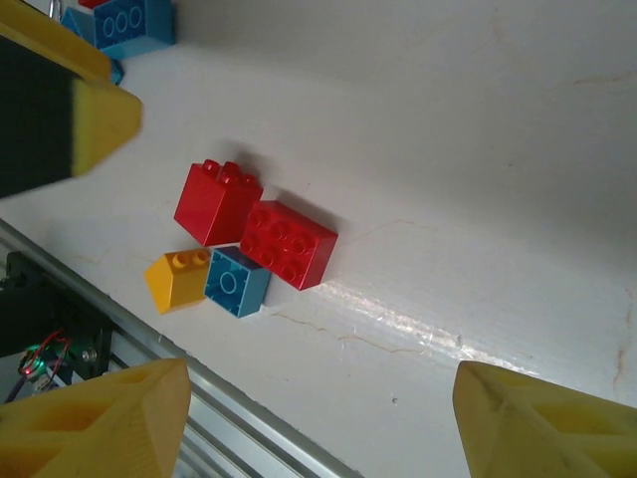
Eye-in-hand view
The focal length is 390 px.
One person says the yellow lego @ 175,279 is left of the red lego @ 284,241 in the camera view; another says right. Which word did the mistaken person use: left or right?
Right

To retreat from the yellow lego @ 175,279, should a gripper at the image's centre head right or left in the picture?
Right

